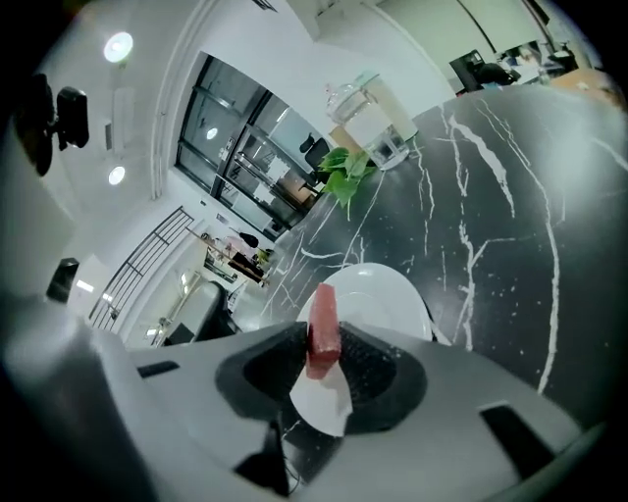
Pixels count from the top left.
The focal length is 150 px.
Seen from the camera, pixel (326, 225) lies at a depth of 14.0in.
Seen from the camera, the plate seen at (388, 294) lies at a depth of 4.7in.
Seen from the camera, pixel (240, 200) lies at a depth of 161.7in.
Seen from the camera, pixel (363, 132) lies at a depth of 9.0in.
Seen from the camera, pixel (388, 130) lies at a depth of 8.6in.
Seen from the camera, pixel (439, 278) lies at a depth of 3.8in.
